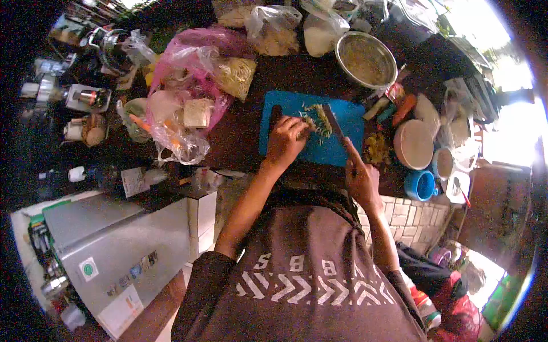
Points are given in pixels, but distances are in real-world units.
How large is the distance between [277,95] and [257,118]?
0.09 meters

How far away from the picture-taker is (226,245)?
334mm

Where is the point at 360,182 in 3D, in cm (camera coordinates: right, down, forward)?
(20.4, 1.5, 39.2)

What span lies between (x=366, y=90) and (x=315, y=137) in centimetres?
23.5

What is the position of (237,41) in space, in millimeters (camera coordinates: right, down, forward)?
(-121, -412, 410)

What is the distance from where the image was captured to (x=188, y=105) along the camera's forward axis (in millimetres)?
431

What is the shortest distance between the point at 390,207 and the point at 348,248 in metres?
1.61

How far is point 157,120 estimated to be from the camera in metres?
0.42

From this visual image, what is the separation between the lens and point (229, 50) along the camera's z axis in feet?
1.35

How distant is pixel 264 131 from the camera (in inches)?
17.98

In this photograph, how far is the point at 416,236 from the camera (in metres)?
1.64

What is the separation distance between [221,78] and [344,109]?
361mm

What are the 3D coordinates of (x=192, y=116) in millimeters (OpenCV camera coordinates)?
(-240, -171, 440)

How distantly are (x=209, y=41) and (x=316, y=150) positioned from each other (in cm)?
47.6

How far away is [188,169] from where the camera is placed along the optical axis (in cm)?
106.0

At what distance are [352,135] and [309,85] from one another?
0.610ft

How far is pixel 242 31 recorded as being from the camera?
407 mm

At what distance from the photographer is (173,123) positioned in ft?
1.43
